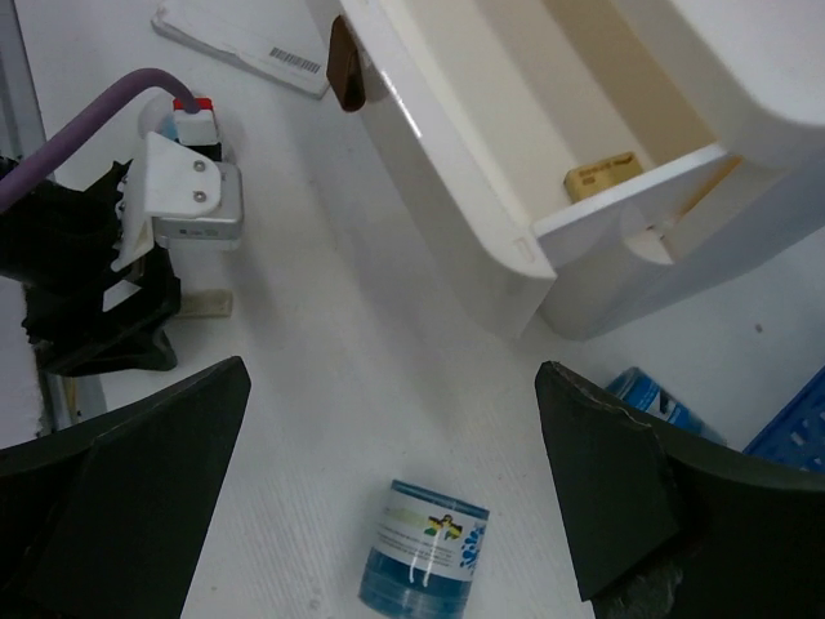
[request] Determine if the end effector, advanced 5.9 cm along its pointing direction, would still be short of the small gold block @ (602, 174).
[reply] Yep
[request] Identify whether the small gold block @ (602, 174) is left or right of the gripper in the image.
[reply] Should be right.
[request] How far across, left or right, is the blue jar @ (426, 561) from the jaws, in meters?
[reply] It's 0.014 m to the right.
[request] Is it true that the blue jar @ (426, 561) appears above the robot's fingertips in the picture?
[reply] Nope.
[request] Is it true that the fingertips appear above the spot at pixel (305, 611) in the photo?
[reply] Yep.
